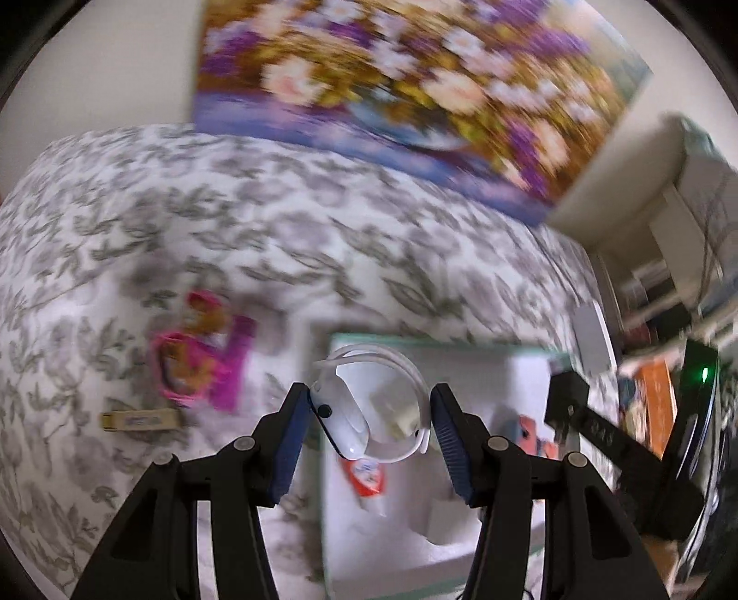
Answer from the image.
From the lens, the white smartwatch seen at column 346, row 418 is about 0.114 m away.
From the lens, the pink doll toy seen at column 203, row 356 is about 0.181 m away.
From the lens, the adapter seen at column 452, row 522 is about 0.181 m away.
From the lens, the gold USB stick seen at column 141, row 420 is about 0.155 m away.
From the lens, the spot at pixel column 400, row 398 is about 0.240 m away.
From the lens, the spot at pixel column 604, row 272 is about 0.473 m away.
